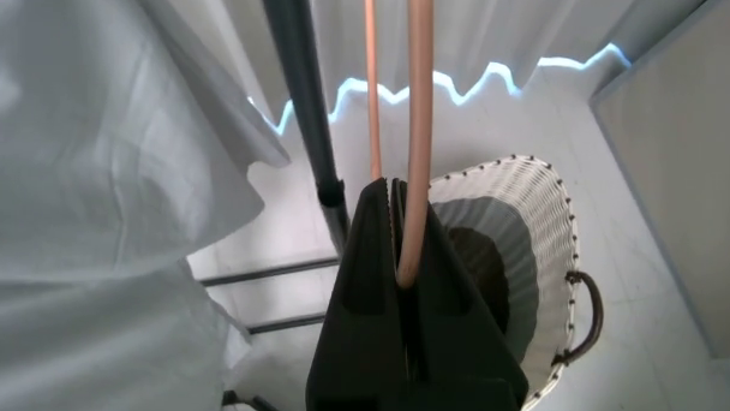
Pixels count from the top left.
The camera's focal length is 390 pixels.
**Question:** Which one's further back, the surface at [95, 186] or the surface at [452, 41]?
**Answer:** the surface at [452, 41]

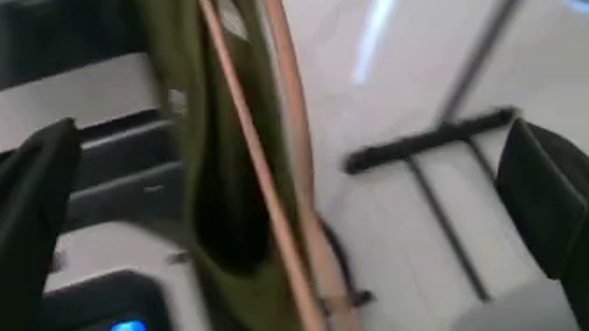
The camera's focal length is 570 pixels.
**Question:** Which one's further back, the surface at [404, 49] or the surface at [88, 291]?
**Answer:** the surface at [404, 49]

